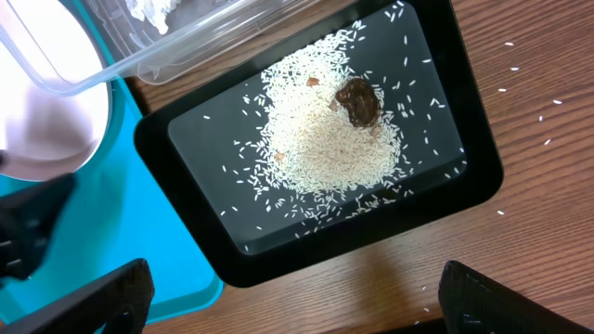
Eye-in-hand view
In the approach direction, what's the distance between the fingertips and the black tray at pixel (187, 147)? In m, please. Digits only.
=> 0.204
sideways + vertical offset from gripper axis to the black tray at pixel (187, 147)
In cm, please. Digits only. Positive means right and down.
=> (-10.7, 3.6)
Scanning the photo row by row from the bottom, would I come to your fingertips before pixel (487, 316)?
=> no
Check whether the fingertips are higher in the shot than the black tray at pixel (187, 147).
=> no
